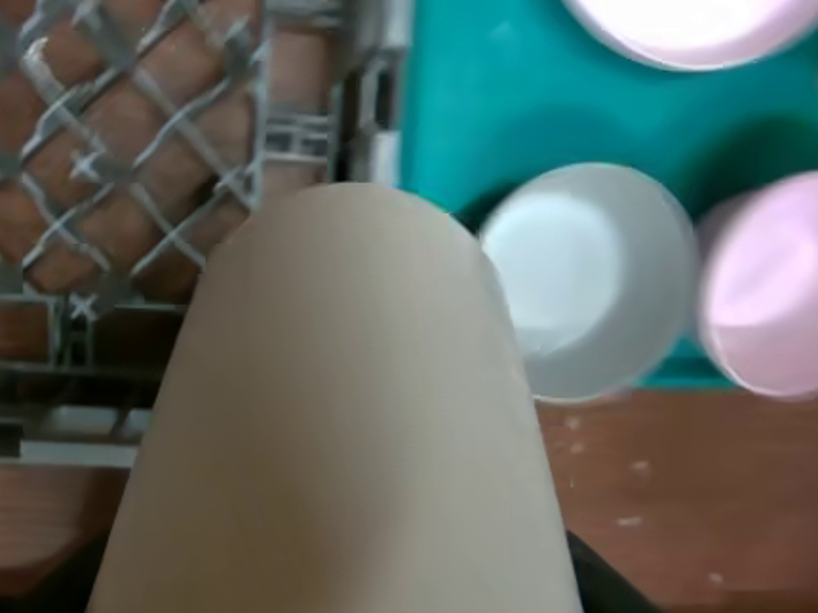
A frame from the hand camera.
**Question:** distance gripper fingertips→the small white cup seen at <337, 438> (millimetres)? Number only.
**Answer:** 31

